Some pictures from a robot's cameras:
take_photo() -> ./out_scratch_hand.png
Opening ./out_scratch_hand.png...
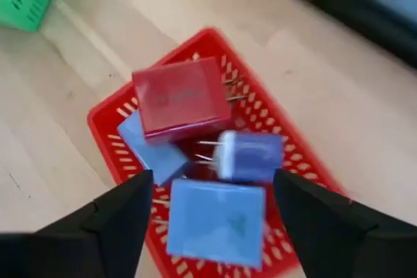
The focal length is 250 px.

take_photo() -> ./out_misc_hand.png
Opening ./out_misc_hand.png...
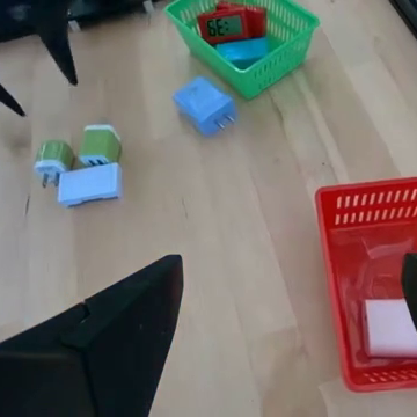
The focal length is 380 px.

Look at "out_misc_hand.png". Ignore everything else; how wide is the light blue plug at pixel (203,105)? About 0.063m
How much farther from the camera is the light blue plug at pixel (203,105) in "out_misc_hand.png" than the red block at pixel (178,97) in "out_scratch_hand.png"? 0.249m
